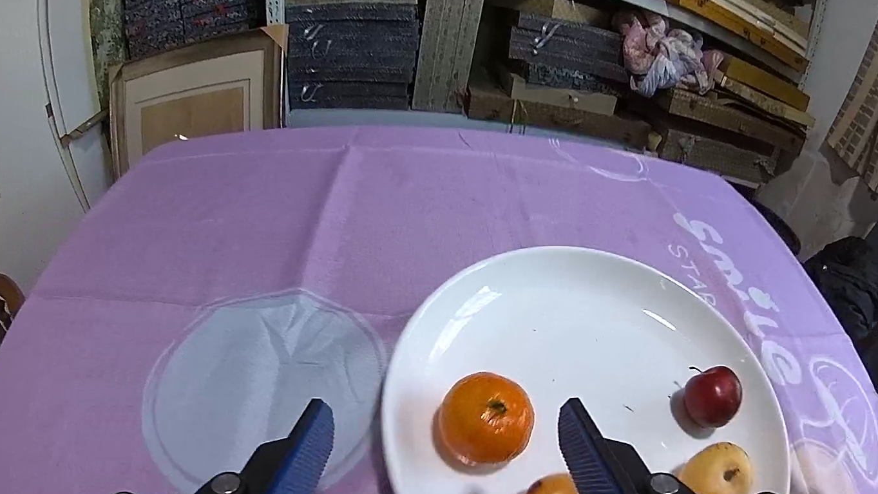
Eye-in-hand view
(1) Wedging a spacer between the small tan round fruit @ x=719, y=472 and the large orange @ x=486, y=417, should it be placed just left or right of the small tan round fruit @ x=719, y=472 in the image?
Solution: left
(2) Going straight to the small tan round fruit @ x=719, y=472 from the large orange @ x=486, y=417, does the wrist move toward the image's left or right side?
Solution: right
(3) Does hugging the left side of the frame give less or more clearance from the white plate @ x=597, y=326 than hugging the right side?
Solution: more
